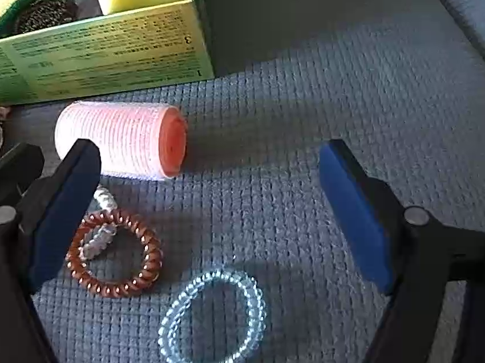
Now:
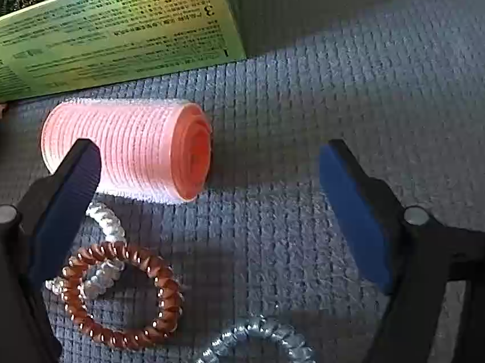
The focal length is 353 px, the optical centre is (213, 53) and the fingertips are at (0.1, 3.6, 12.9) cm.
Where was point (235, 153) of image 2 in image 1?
[204, 146]
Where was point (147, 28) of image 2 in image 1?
[140, 50]
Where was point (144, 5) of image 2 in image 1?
[139, 33]
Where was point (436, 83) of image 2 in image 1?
[362, 99]
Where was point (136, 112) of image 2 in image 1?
[130, 114]
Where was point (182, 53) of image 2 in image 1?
[166, 71]
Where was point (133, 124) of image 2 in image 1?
[128, 123]
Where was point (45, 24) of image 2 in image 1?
[60, 42]
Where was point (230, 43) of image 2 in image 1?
[203, 64]
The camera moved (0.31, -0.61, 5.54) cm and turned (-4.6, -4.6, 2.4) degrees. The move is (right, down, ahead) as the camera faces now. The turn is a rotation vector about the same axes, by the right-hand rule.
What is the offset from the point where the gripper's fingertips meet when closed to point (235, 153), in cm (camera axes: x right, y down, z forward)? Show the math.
Match in image 1: (204, 146)
Lens distortion: small
Without the rotation = (204, 146) rotated by (4.6, 4.6, -2.4) degrees = (236, 116)
Parallax in y = 116 − 153 = -37 px
Pixels from centre = 116 − 53 = 63 px
Depth = (focal length × move down − pixels from centre × move ahead) / parallax = (353 × (-0.61) − 63 × 5.54) / (-37) = (-215.33 − 349.02) / (-37) = -564.35 / (-37) = 15.3 cm
Right of the camera = (x − centre x) × depth / focal length = (235 − 213) × 15.3 / 353 = 1.0 cm
Down from the camera = (y − centre y) × depth / focal length = (153 − 53) × 15.3 / 353 = 4.3 cm
Offset = (right, down, depth) − fingertips = (1.0, 4.3, 15.3) − (0.1, 3.6, 12.9) = (0.9, 0.7, 2.4) cm
Between the fingers? no
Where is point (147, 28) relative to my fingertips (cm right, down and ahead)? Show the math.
Match in image 1: (140, 50)
Lens distortion: small
Without the rotation = (140, 50) rotated by (4.6, 4.6, -2.4) degrees = (168, 24)
Parallax in x = 168 − 147 = 21 px
Pixels from centre = 168 − 213 = -45 px
Depth = (focal length × move right − pixels from centre × move ahead) / parallax = (353 × 0.31 − (-45) × 5.54) / 21 = (109.43 − (-249.3)) / 21 = 358.73 / 21 = 17.1 cm
Right of the camera = (x − centre x) × depth / focal length = (147 − 213) × 17.1 / 353 = -3.2 cm
Down from the camera = (y − centre y) × depth / focal length = (28 − 53) × 17.1 / 353 = -1.2 cm
Offset = (right, down, depth) − fingertips = (-3.2, -1.2, 17.1) − (0.1, 3.6, 12.9) = (-3.3, -4.8, 4.2) cm
Between the fingers? no
